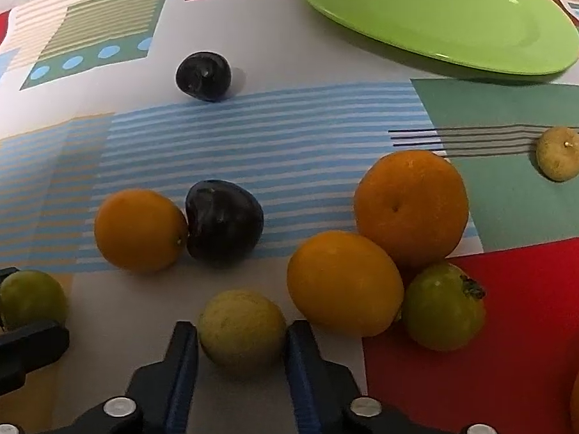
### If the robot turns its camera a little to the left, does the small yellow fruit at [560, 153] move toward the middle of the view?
No

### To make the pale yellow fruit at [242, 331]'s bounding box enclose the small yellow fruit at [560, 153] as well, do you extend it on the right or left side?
Right

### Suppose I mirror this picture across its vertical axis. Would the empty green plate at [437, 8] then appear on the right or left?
Left

